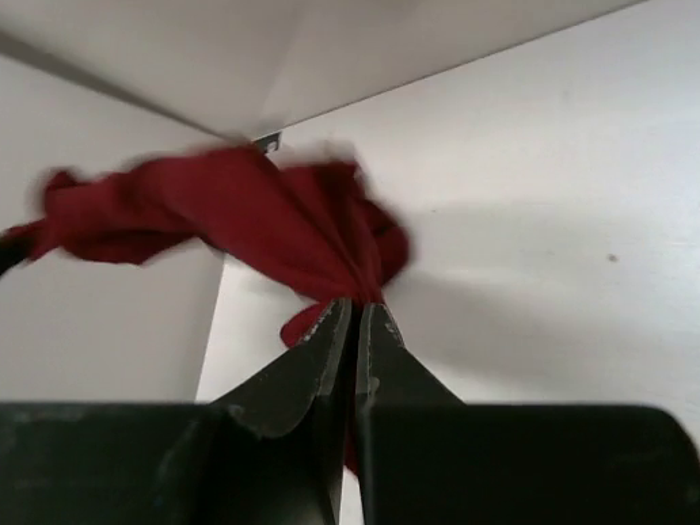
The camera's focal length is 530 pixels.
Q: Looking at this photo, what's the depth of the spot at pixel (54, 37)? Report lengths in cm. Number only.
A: 65.1
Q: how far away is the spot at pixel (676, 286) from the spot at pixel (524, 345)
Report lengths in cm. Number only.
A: 12.8
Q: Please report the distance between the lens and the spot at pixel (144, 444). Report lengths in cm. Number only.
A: 3.3
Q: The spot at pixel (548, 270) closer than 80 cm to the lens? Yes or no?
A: Yes.
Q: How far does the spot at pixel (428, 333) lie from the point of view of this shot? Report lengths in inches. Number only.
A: 20.8
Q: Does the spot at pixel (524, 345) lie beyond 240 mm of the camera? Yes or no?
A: Yes.
